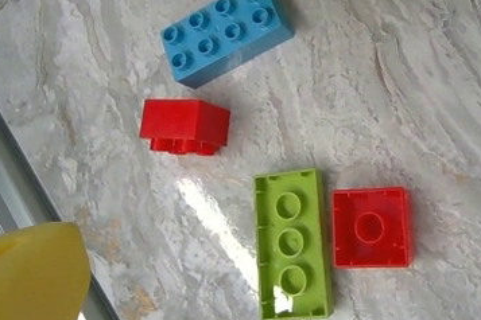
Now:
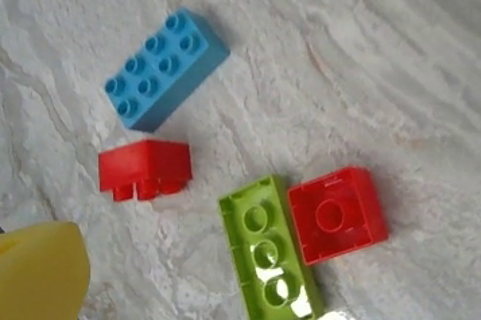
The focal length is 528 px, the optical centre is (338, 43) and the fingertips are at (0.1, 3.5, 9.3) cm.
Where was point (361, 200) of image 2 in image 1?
[404, 223]
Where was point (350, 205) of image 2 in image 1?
[391, 223]
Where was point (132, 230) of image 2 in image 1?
[152, 177]
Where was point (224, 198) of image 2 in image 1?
[260, 177]
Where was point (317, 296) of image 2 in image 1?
[330, 294]
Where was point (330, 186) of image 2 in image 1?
[375, 199]
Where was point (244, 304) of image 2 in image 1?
[258, 283]
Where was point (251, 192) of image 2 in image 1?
[289, 179]
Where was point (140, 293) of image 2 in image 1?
[148, 240]
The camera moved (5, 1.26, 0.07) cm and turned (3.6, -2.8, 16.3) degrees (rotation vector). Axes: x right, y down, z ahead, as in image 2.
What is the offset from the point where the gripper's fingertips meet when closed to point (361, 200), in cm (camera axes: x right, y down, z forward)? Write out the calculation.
Match in image 1: (404, 223)
Lens distortion: small
Without the rotation = (404, 223) rotated by (-3.6, 2.8, -16.3) degrees = (486, 232)
Disparity in x = 486 - 361 = 125 px
Pixels from centre = 486 - 338 = 148 px
Depth = (focal length × move right - pixels from centre × move ahead) / disparity = (528 × 5 - 148 × 0.07) / 125 = (2640 - 10.36) / 125 = 2629.64 / 125 = 21.0 cm
Right of the camera = (x - centre x) × depth / focal length = (361 - 338) × 21.0 / 528 = 0.9 cm
Down from the camera = (y - centre y) × depth / focal length = (200 - 43) × 21.0 / 528 = 6.2 cm
Offset = (right, down, depth) - fingertips = (0.9, 6.2, 21.0) - (0.1, 3.5, 9.3) = (0.8, 2.7, 11.7) cm
If I closed now, would that point be between the fingertips? no
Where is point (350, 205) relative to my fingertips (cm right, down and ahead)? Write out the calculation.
Match in image 1: (391, 223)
Lens distortion: small
Without the rotation = (391, 223) rotated by (-3.6, 2.8, -16.3) degrees = (473, 235)
Disparity in x = 473 - 350 = 123 px
Pixels from centre = 473 - 338 = 135 px
Depth = (focal length × move right - pixels from centre × move ahead) / disparity = (528 × 5 - 135 × 0.07) / 123 = (2640 - 9.45) / 123 = 2630.55 / 123 = 21.4 cm
Right of the camera = (x - centre x) × depth / focal length = (350 - 338) × 21.4 / 528 = 0.5 cm
Down from the camera = (y - centre y) × depth / focal length = (205 - 43) × 21.4 / 528 = 6.6 cm
Offset = (right, down, depth) - fingertips = (0.5, 6.6, 21.4) - (0.1, 3.5, 9.3) = (0.4, 3.1, 12.1) cm
If I closed now, would that point be between the fingertips? no
